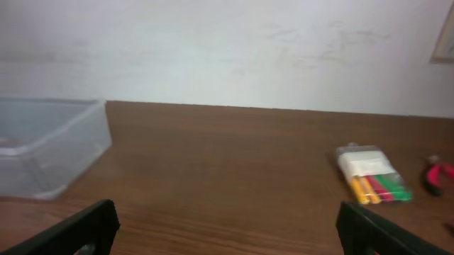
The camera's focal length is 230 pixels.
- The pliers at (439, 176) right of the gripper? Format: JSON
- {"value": true}
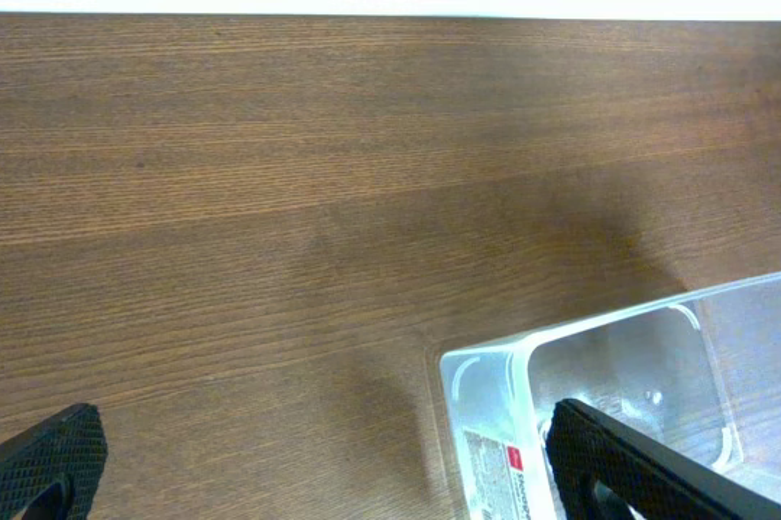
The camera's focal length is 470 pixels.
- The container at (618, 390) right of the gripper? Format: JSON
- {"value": true}
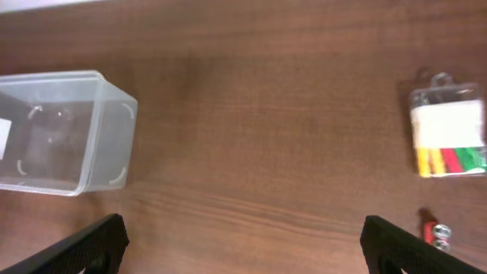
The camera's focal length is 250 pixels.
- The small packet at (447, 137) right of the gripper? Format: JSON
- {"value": true}
